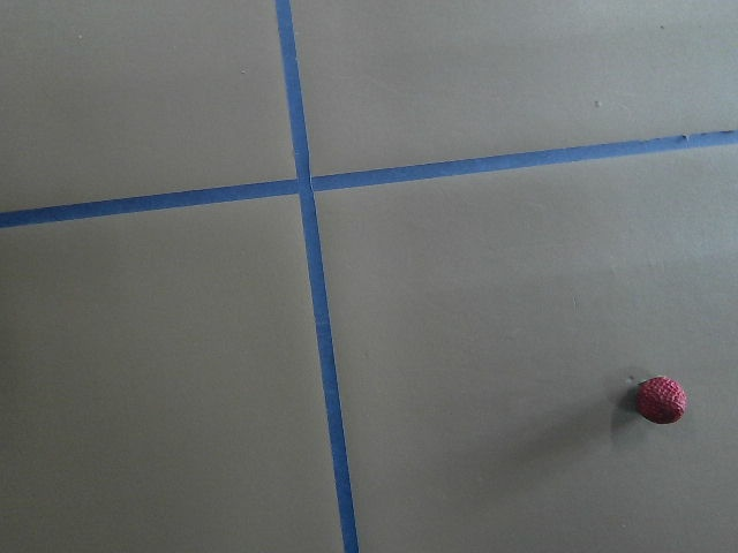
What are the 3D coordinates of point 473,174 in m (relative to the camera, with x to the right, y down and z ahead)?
(0.070, -0.071, 0.361)

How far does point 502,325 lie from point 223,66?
0.25 meters

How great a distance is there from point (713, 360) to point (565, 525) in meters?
0.15

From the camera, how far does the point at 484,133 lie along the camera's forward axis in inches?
14.23

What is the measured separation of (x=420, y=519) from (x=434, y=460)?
0.131 ft

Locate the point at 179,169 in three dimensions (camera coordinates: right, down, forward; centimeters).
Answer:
(-12.4, -7.1, 34.9)

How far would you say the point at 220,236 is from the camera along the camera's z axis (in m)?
0.35

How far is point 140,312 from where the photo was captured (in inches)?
13.66

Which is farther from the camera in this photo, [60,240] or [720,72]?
[720,72]

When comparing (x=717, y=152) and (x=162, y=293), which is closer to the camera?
(x=162, y=293)

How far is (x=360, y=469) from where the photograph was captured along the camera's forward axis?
35.5 centimetres

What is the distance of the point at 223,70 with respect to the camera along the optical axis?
0.35 m

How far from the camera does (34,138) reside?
0.34 metres

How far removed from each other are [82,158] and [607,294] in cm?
35.9

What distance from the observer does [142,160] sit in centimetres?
34.7

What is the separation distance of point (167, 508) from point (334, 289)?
178 millimetres

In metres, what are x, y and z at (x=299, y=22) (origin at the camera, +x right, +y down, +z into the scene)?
(-0.046, -0.170, 0.354)

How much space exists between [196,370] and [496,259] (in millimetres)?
211

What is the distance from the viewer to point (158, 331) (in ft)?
1.14

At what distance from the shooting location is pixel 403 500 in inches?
14.03

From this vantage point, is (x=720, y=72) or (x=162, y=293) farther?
(x=720, y=72)
